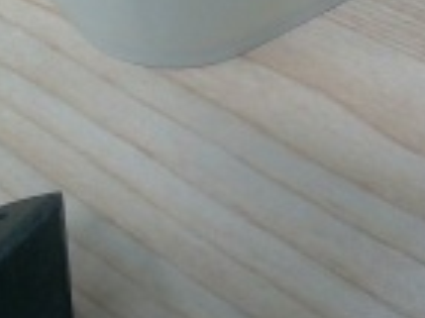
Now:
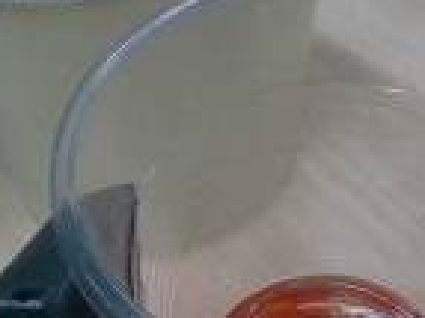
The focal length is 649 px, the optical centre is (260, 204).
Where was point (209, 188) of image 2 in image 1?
out of view
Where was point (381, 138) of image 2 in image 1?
out of view
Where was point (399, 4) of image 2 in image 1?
out of view
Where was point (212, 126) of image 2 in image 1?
out of view
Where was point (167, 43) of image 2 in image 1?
out of view
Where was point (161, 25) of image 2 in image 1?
out of view
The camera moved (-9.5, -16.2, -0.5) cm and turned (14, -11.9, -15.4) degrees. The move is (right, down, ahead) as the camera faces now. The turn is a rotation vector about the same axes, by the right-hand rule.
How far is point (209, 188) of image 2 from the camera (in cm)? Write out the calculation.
Match in image 1: out of view, so can't triangulate
Depth ≈ 13.4 cm
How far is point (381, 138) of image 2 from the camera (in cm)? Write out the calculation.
Match in image 1: out of view, so can't triangulate
Depth ≈ 13.5 cm
